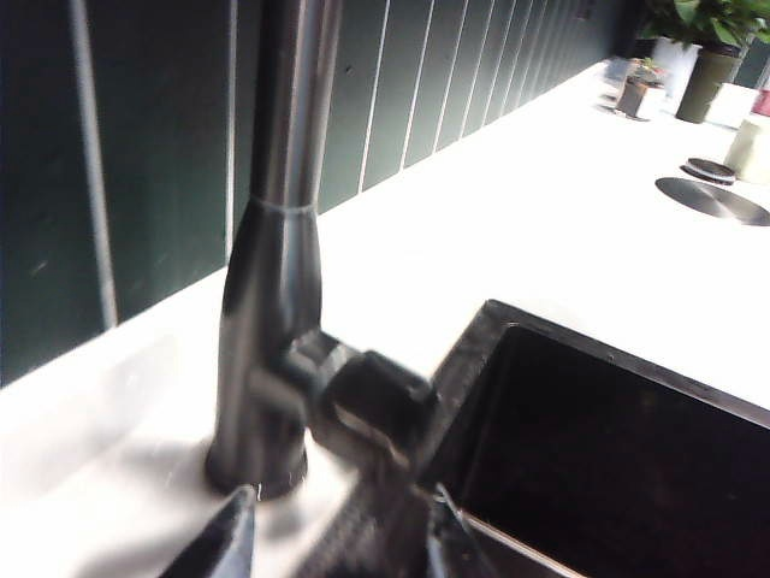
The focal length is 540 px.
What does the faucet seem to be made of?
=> Dark metal
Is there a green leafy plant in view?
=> Yes, there is.
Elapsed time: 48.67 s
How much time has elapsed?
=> The elapsed time is 48.67 s.
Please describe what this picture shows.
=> A dark faucet stands beside a black sink on a white countertop, with a dark green paneled wall behind it and a plant and some containers farther along the counter.
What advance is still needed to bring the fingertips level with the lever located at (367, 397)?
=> Approximately 3.6 inches
